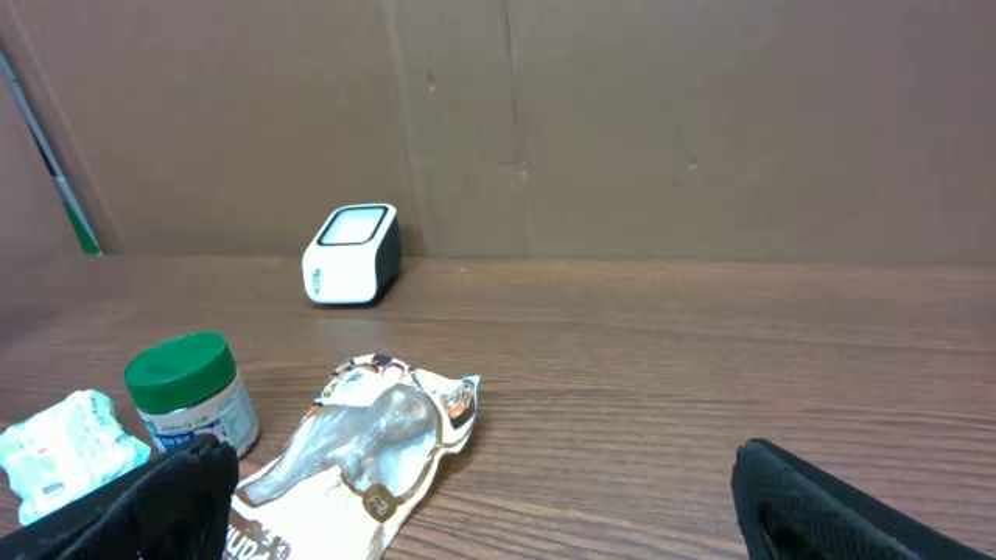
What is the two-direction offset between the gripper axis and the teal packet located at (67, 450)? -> left by 32.1 centimetres; down by 20.2 centimetres
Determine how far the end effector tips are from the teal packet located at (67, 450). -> 43.5 centimetres
